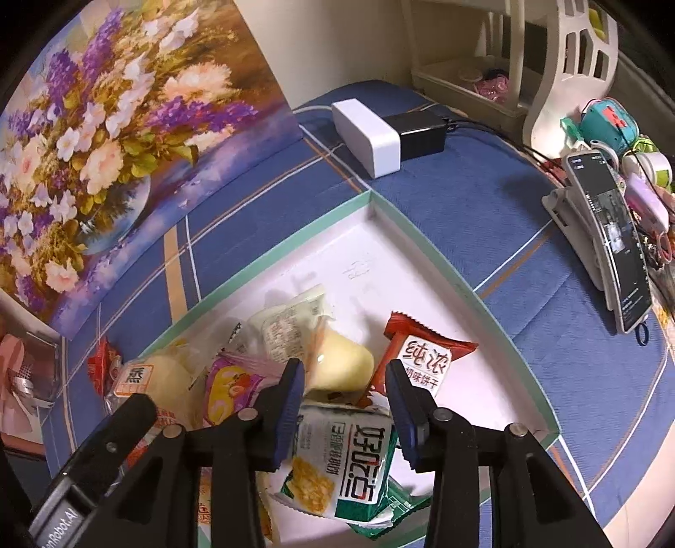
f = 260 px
Of pixel (x=437, y=251) and pixel (x=257, y=285), which sits deeper in the scene? Answer: pixel (x=257, y=285)
i need the depth for pixel (x=365, y=286)
(Unit: m) A rough figure will do. Number only. Answer: 0.20
Pixel (x=373, y=213) — depth, in m? A rough figure will do. Number only. Answer: 0.21
How far is it from pixel (x=365, y=286) over to pixel (x=373, y=213), in m? A rough figure will do. Number only. Answer: 0.07
Which object lies further away from the lens, pixel (x=444, y=270) or pixel (x=276, y=291)? Answer: pixel (x=276, y=291)
Measure pixel (x=257, y=285) to pixel (x=276, y=291), straight line. (Unit: m) A rough figure will do. Number only. Answer: 0.02
What distance is pixel (x=557, y=271) from the camera at, in m? A rough figure will do. Number only. Answer: 0.16
